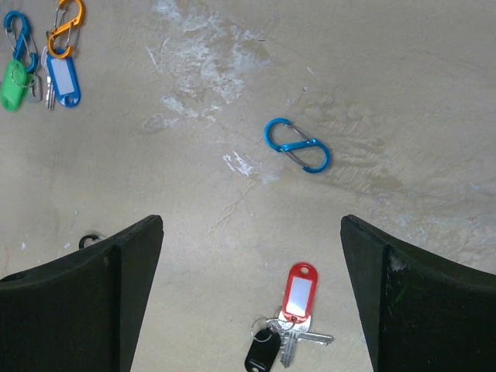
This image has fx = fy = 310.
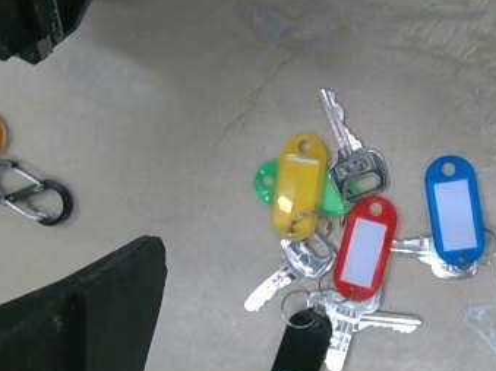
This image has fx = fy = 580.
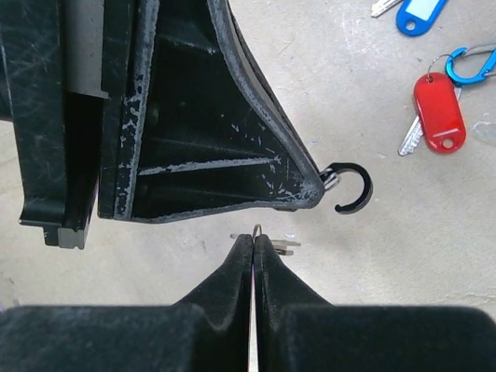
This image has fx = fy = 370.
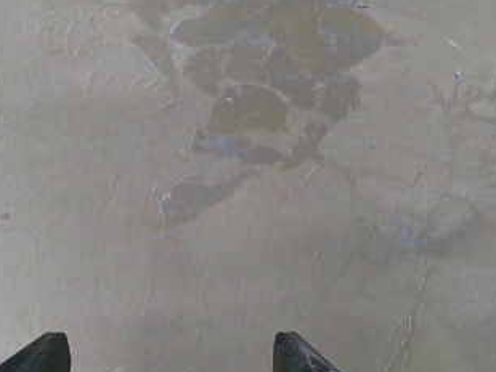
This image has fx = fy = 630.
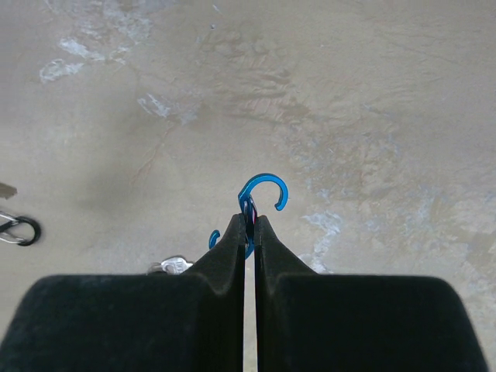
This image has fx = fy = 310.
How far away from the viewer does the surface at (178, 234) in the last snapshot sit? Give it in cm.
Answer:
24.4 centimeters
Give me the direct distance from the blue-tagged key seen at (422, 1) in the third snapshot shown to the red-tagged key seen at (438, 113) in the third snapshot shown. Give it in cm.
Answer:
7.1 centimeters
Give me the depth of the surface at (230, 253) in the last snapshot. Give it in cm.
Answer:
9.5 centimeters
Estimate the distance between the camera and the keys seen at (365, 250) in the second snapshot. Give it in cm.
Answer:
25.5 centimeters
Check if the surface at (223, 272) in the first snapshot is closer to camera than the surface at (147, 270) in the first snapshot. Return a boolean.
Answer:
False
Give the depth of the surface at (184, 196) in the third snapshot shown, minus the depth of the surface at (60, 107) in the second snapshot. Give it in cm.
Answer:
-17.7 centimeters
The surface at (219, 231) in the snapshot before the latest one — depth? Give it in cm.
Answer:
22.0 centimeters
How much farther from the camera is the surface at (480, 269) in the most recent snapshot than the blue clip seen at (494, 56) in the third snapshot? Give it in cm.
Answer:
4.4 centimeters
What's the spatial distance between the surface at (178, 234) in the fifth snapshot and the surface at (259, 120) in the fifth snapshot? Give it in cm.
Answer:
11.0 centimeters
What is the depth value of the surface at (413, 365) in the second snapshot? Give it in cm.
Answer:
25.7 centimeters
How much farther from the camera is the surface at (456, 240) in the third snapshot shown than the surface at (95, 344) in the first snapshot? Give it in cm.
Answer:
12.4 centimeters
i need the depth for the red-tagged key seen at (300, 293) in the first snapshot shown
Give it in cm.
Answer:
23.3 centimeters
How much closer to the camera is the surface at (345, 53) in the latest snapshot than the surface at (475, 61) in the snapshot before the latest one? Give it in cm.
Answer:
3.8 centimeters
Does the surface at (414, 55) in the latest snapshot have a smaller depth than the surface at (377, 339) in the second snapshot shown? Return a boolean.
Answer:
True
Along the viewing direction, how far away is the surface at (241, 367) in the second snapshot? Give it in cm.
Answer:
28.7 centimeters
